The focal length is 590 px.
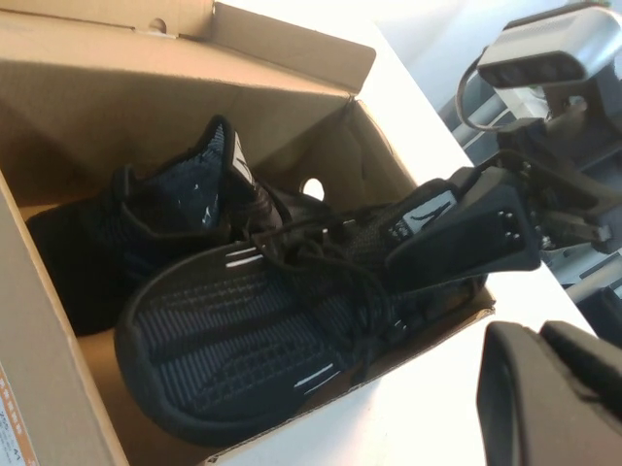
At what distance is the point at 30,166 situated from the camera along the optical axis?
13.87 inches

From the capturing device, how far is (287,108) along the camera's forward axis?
448 mm

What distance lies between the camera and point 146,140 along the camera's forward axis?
1.263 ft

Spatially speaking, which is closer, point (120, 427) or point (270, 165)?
point (120, 427)

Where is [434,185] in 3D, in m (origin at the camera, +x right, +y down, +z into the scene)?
(0.067, -0.032, 0.310)

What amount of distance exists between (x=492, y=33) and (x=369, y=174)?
947 mm

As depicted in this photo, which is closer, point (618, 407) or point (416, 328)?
point (618, 407)

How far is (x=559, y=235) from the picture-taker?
0.880ft

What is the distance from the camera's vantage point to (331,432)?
443mm

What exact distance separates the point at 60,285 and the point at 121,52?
0.149 m

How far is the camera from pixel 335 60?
0.504m

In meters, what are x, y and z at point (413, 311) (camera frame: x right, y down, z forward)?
(0.064, 0.039, 0.356)

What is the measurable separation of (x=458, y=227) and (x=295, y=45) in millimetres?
307

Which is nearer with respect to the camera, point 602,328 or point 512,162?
point 512,162

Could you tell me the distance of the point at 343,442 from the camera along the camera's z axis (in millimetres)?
446

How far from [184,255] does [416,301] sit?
5.66 inches

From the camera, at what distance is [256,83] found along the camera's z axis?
1.323 ft
